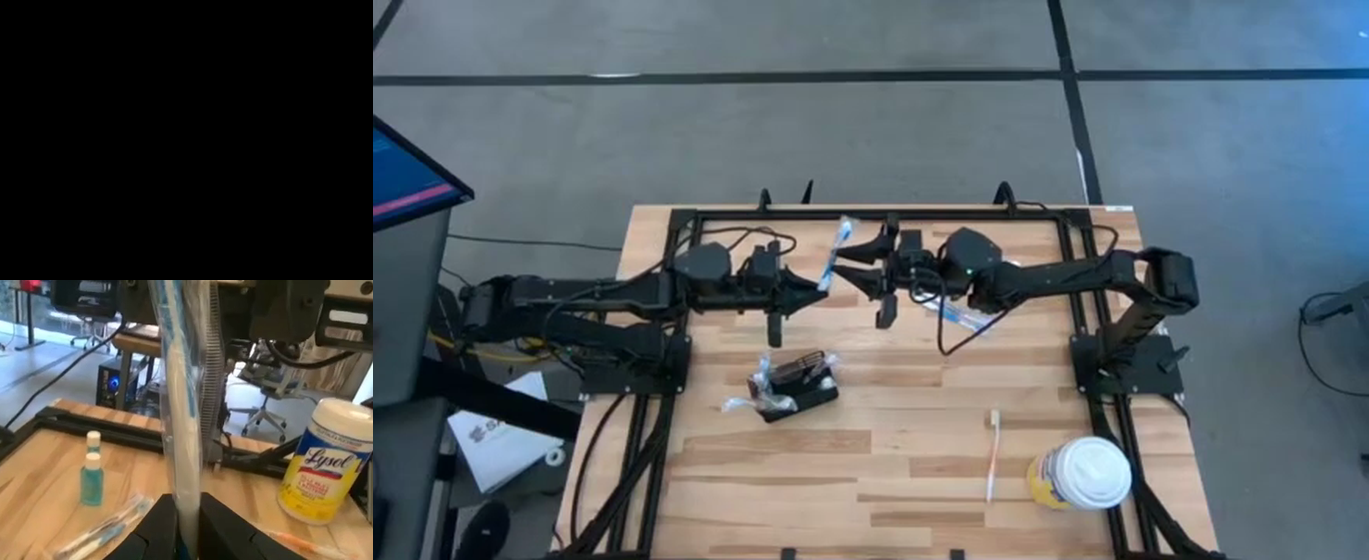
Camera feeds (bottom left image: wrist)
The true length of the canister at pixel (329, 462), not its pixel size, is nine inches.
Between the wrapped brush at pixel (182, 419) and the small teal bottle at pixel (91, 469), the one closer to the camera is the wrapped brush.
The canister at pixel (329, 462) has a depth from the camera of nineteen inches.
